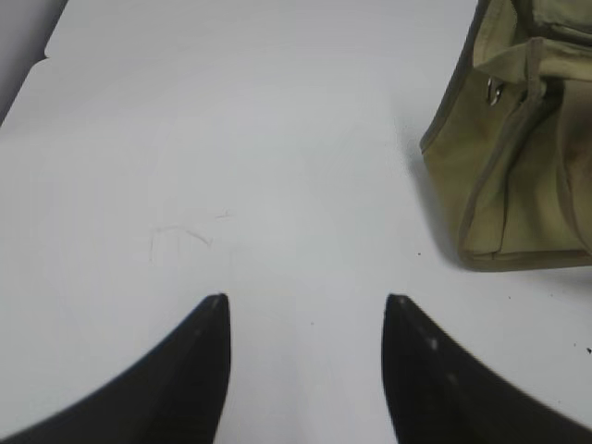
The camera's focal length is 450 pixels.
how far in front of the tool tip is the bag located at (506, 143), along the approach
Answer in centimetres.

22.8

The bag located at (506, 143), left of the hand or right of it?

right

